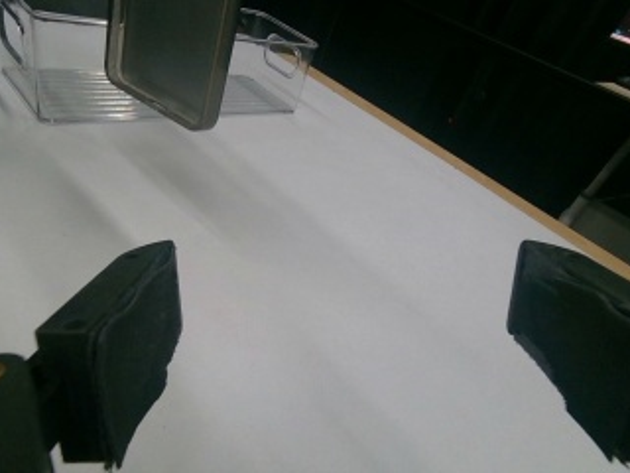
1. Measure the straight-line distance from the tray @ (67, 97) to the spot at pixel (361, 306). Give it in centimetres. Just the number.
26.2
2. What's the z-distance of the tray @ (67, 97) from the camera in centimetres? Just the number.
31.2
3. Depth reading at the spot at pixel (333, 62) in centimetres? Just the number.
157.1
4. From where this photo was taken, how far away is the spot at pixel (528, 20) in centimetres? Just the number.
143.4
5. What depth does the camera see the spot at pixel (296, 377) at in centimetres? Just the number.
19.9
6. Tell me the distance between the camera and the spot at pixel (138, 117). Give it in centimetres. Just the number.
34.7
7. Estimate the distance from the camera to the spot at pixel (361, 306). Give it in centimetres. Just the number.
25.2
